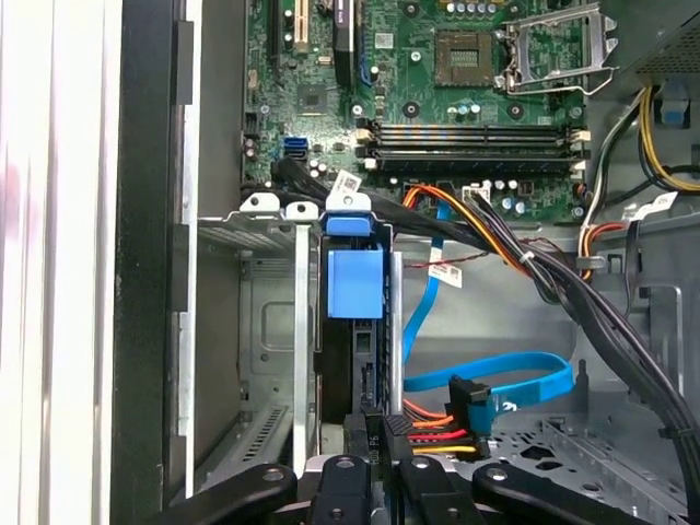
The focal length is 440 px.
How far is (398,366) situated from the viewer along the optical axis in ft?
0.580

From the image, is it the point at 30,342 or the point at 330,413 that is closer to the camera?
the point at 330,413

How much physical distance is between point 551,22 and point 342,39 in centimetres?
16.4

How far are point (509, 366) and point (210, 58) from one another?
218 mm

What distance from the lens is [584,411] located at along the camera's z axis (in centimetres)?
31.5

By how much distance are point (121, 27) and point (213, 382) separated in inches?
6.97

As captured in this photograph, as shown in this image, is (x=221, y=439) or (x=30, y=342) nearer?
(x=221, y=439)

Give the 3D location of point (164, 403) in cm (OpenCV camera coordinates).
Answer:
(-6.4, 4.7, 15.0)

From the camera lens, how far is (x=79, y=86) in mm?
333

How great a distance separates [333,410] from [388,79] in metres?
0.242

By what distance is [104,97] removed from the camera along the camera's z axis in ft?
1.091

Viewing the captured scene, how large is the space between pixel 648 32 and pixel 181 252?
293 millimetres

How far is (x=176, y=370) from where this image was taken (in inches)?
6.12

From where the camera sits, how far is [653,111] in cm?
31.9

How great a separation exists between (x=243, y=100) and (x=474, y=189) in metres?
0.175

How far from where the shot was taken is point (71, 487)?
320 millimetres

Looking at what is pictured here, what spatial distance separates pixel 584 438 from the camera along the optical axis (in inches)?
11.71

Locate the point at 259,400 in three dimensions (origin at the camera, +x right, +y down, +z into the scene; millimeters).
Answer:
(-65, 97, 317)

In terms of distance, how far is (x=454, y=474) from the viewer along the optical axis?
0.370ft

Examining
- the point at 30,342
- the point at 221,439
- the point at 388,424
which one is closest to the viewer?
the point at 388,424

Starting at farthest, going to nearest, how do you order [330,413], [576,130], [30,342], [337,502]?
1. [30,342]
2. [576,130]
3. [330,413]
4. [337,502]

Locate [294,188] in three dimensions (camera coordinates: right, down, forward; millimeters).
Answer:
(-32, -49, 263)

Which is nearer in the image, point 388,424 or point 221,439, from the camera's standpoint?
point 388,424
